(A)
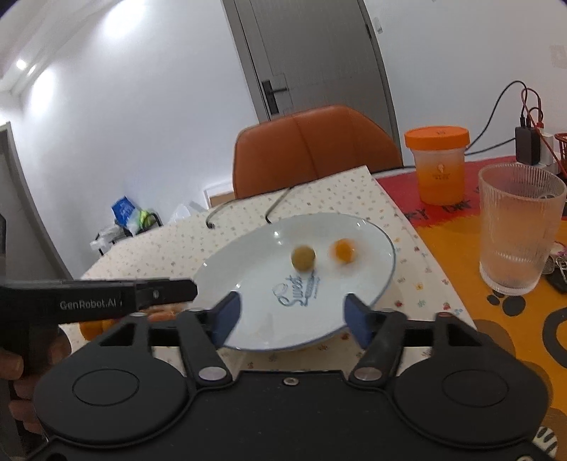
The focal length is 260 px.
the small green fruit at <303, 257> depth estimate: 277 millimetres
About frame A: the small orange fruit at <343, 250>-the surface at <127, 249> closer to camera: the small orange fruit at <343, 250>
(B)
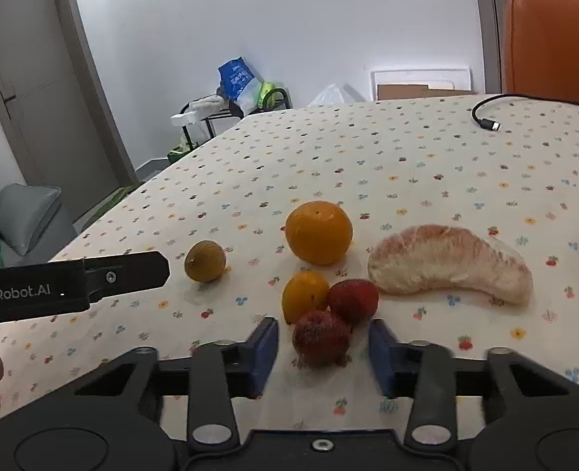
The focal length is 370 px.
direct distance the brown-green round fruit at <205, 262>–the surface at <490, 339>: 167 millimetres
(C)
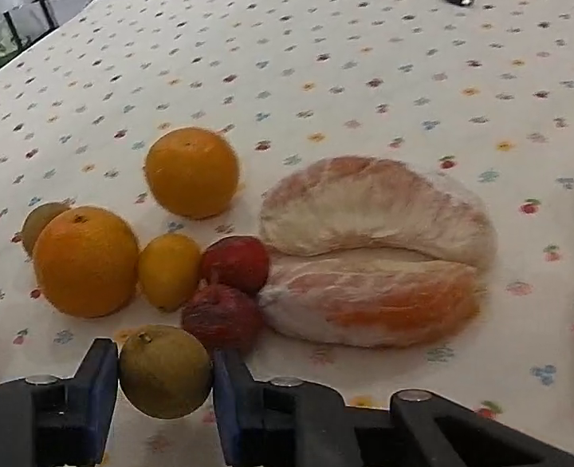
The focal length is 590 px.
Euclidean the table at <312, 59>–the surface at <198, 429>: 237 millimetres
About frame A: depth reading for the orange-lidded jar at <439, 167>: 319 millimetres
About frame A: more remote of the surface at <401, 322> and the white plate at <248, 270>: the white plate at <248, 270>
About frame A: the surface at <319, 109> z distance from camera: 730 millimetres
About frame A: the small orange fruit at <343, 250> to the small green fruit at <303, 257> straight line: 42 millimetres
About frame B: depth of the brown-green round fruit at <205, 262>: 228 millimetres
